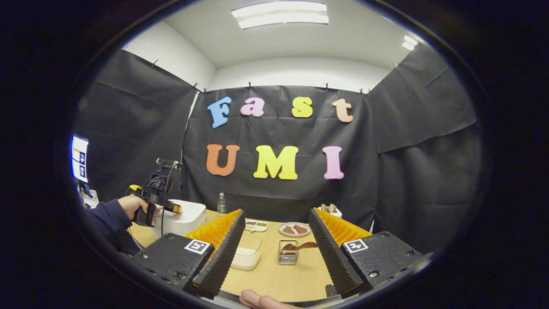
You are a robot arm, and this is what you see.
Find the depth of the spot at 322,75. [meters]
The depth is 1.663 m.
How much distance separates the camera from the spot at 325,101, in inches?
49.9 in.
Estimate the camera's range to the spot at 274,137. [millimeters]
1205 mm, roughly.
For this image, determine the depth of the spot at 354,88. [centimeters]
I'd say 129.6 cm.
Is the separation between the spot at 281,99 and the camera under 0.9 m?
no
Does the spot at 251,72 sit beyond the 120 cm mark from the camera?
yes
